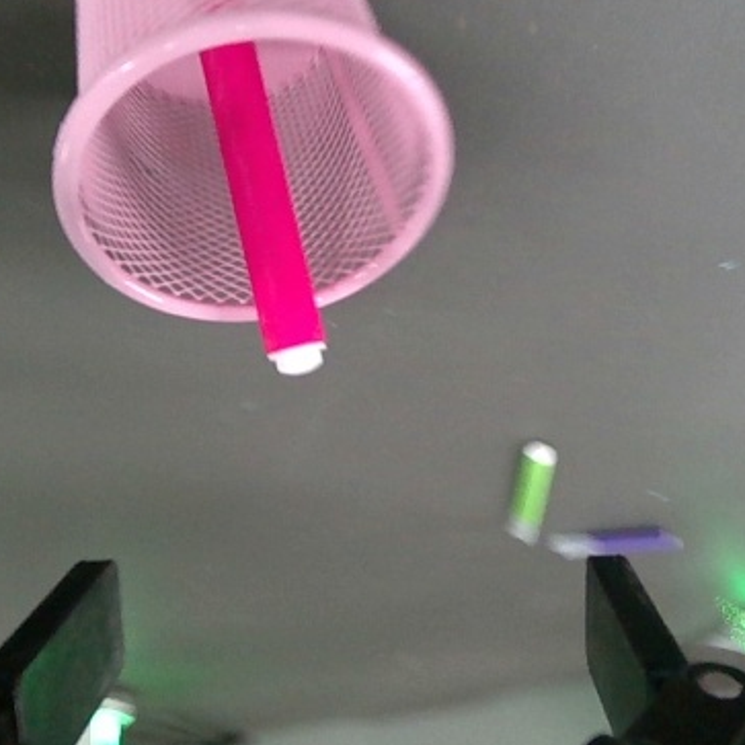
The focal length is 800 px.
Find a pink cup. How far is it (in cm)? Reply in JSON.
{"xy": [341, 93], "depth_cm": 23.7}
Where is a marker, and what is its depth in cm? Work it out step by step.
Location: (257, 198)
Edges: (234, 217), (292, 204)
Span in the image = √((292 − 234)² + (217 − 204)²) = 59 px
Actual span ≈ 1.4 cm
Depth = focal length × actual span ÷ span in the image = 800 × 1.4 ÷ 59 = 19.0 cm
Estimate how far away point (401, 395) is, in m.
0.438
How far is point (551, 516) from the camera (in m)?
0.635
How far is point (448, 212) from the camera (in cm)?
33.9
